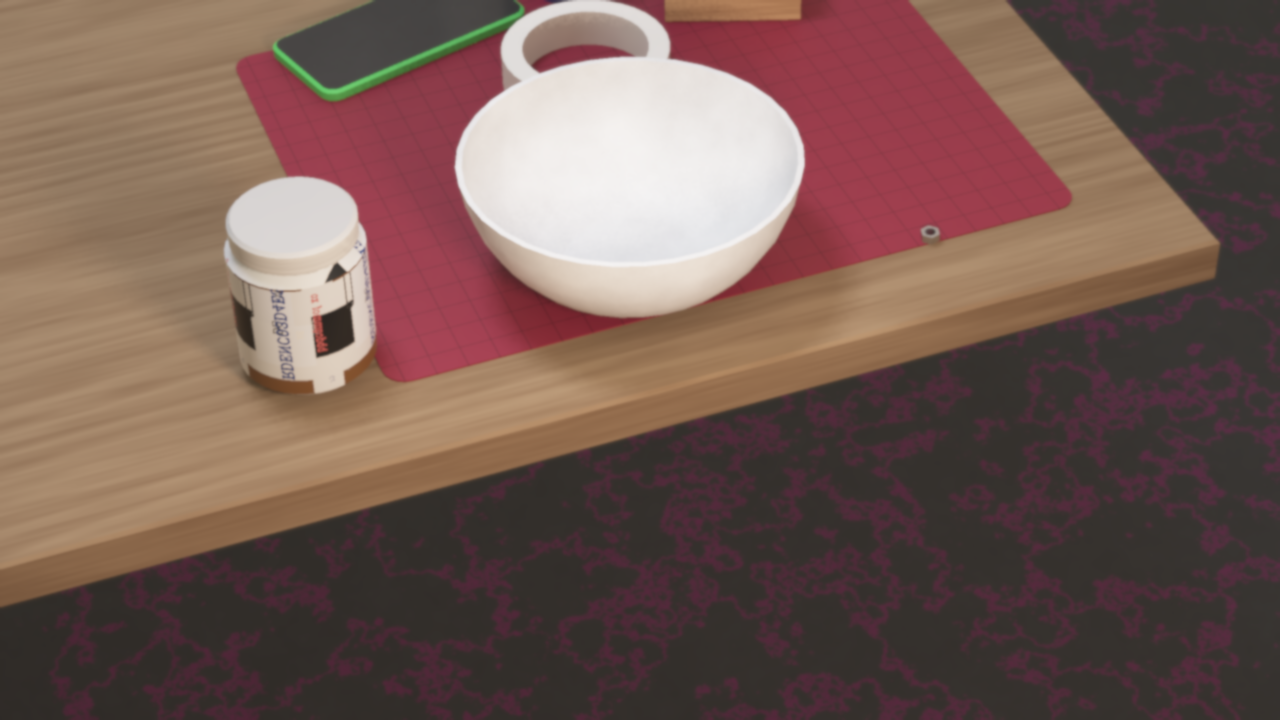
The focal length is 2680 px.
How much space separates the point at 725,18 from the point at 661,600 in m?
0.843

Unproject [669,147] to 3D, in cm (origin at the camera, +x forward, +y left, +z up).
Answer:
(151.0, -1.7, 12.0)

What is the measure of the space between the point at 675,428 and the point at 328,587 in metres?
0.374

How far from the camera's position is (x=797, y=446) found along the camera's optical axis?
2.529 metres

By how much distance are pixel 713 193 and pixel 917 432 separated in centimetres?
107.9

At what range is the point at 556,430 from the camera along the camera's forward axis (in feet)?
4.563

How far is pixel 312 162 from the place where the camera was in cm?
155.3

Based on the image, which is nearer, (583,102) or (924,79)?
(583,102)

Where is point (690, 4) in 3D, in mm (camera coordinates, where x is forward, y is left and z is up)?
(1647, -31, 219)

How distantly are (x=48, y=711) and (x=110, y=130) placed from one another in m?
0.857

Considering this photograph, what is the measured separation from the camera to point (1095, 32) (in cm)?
304.1

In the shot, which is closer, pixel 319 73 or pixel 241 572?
pixel 319 73

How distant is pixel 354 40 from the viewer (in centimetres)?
163.2

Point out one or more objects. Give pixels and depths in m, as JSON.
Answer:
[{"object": "nut", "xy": [930, 235], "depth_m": 1.484}, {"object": "jar", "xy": [300, 286], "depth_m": 1.346}]

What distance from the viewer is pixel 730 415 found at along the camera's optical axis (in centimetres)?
256.3

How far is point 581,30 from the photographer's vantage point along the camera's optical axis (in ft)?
5.357

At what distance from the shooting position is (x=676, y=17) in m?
1.653

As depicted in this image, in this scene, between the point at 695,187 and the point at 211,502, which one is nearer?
the point at 211,502
